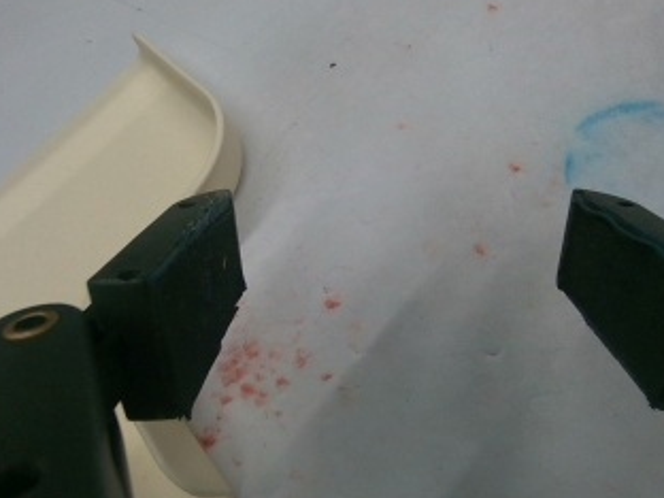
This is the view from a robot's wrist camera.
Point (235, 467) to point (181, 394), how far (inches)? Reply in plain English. 2.2 inches or so.
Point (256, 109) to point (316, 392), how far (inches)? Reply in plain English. 4.4 inches or so.
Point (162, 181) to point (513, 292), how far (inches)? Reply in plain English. 5.2 inches or so.
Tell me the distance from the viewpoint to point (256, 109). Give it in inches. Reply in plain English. Maybe 7.2 inches.
